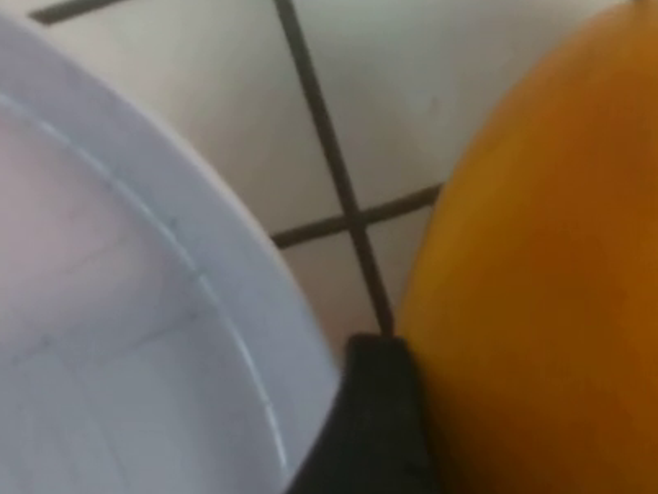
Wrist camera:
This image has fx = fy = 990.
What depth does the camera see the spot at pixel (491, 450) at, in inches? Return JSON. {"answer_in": 3.6}
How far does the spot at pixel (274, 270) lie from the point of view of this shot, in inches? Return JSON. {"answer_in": 5.3}
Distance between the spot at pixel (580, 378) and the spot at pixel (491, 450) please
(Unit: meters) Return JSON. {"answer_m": 0.011}
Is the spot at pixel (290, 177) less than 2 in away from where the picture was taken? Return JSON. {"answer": false}
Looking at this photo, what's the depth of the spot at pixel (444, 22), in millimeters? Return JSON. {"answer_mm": 134}
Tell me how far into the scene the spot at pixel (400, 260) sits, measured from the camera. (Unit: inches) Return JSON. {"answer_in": 5.5}
